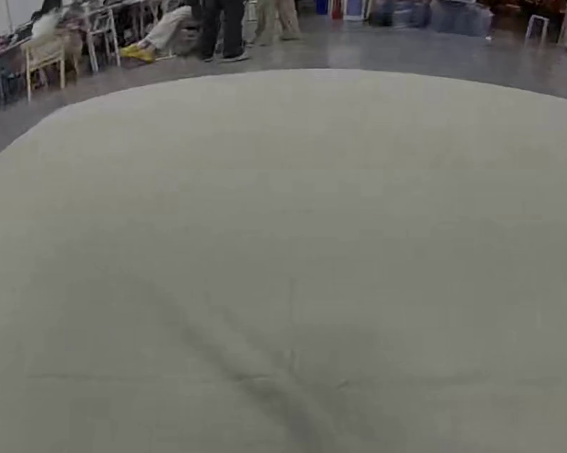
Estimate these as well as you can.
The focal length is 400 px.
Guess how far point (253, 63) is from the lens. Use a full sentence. The camera's distance to point (253, 63) comes out to 359.3 centimeters.
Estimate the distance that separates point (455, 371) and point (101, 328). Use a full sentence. The distance from point (455, 371) to point (101, 328) is 31.0 centimeters.
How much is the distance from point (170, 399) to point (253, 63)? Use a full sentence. Between point (170, 399) and point (253, 63), the distance is 368.6 centimeters.
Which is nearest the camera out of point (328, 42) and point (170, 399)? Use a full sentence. From the camera's viewpoint, the closer of point (328, 42) and point (170, 399) is point (170, 399).
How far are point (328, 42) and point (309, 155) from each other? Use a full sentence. distance from point (328, 42) to point (309, 155) is roughly 427.0 centimeters
